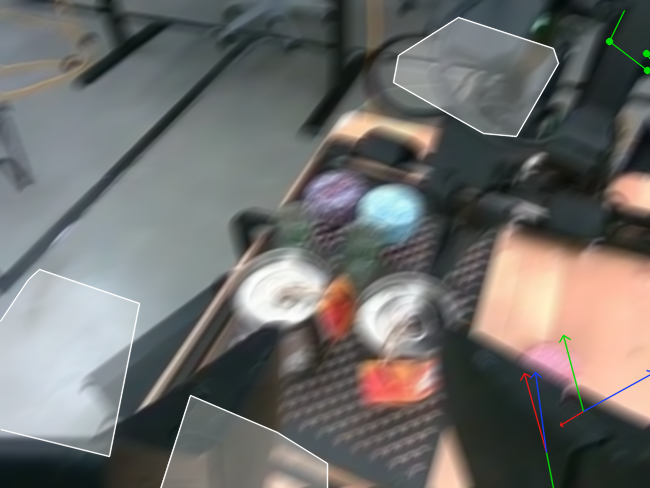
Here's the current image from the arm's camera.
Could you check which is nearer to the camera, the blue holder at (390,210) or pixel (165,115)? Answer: The blue holder at (390,210).
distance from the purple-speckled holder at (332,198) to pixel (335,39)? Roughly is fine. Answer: 2.0 m.
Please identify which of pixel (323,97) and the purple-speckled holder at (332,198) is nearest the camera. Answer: The purple-speckled holder at (332,198).
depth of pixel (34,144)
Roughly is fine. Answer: 2.3 m.
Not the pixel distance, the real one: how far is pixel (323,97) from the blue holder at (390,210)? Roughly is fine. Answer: 2.1 m.
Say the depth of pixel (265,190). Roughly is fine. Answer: 2.1 m.
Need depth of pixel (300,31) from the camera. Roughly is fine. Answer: 3.0 m.
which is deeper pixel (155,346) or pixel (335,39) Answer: Pixel (335,39).
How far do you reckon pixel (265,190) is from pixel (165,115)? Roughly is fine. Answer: 0.8 m.
